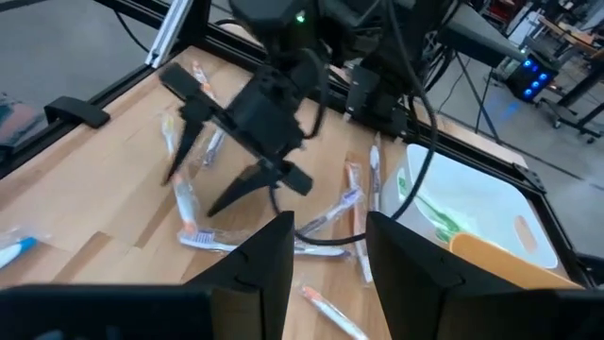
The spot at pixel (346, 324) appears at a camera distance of 29.1 cm.
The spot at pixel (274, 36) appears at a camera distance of 24.9 cm.
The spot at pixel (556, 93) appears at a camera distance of 414.0 cm.
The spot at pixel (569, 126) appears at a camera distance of 399.5 cm.
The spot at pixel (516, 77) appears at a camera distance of 411.4 cm.
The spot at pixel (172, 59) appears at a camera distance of 49.5 cm.
